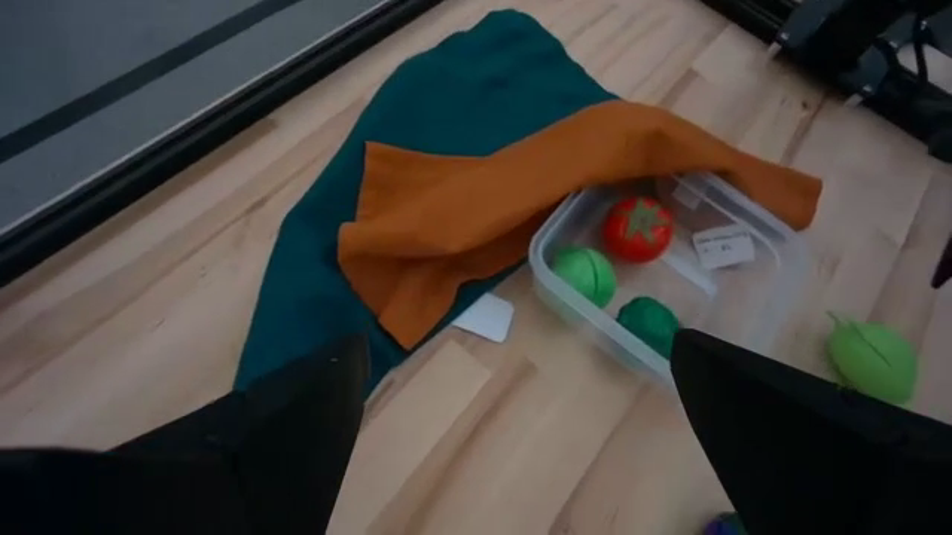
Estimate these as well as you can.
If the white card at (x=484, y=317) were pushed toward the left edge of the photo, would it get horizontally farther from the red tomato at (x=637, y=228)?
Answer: Yes.
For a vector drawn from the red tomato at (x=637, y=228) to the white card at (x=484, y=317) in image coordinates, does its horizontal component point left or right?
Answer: Left.
